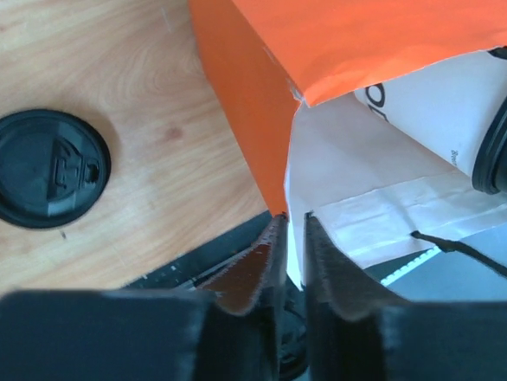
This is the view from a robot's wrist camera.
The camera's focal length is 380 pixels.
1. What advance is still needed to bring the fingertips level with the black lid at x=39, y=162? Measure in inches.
Approx. 4 in.
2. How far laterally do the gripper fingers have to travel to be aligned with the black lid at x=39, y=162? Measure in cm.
Something like 20 cm left.
